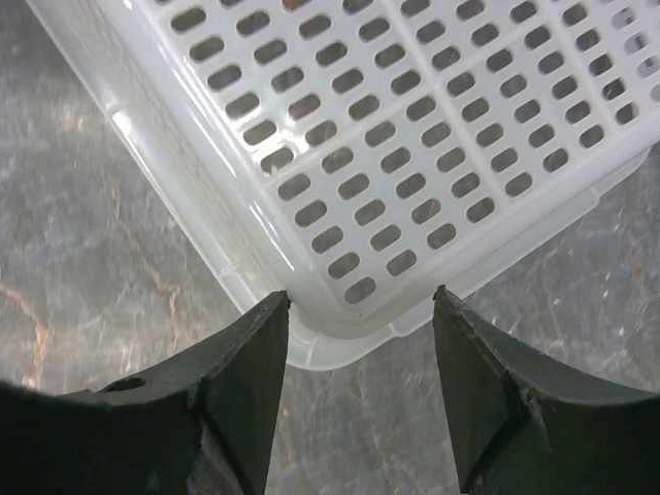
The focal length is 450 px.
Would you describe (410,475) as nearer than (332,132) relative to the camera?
No

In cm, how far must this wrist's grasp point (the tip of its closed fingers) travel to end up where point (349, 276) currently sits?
2.8

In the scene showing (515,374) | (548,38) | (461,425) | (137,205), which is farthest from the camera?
(137,205)

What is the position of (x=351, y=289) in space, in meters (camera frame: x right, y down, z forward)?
(0.006, 0.012, 0.124)

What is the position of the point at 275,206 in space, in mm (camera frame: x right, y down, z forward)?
(-14, -11, 121)

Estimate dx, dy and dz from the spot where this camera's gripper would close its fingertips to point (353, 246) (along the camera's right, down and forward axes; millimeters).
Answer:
(-4, -17, -26)

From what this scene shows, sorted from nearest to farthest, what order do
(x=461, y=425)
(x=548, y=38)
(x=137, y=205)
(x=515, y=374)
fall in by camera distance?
(x=515, y=374) → (x=461, y=425) → (x=548, y=38) → (x=137, y=205)

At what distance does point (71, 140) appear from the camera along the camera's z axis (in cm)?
22.9

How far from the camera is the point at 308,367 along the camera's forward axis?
241 mm

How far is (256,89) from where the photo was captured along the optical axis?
0.403ft

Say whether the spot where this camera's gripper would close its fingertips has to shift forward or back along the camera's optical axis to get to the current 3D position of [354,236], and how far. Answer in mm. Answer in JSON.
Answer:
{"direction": "back", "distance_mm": 26}

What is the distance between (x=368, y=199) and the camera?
12.3 cm

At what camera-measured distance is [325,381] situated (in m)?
0.244

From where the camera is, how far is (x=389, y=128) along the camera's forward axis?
0.404ft

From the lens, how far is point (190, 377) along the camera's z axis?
80 mm

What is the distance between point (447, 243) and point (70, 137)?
0.651ft

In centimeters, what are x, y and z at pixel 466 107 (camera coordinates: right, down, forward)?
(3.9, -4.0, 12.4)

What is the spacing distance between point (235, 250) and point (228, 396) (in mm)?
147

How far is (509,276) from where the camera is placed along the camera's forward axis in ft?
0.818

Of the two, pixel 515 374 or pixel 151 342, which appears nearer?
pixel 515 374

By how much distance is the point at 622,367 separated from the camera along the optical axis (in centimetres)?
25.8

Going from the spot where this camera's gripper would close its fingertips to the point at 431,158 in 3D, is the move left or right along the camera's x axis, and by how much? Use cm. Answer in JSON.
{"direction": "right", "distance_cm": 1.8}

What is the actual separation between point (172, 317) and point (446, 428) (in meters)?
0.163

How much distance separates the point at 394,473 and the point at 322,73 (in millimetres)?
221

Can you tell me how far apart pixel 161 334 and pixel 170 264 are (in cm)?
3.7

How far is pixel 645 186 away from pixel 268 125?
0.244 metres

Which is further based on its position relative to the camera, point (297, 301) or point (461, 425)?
point (297, 301)
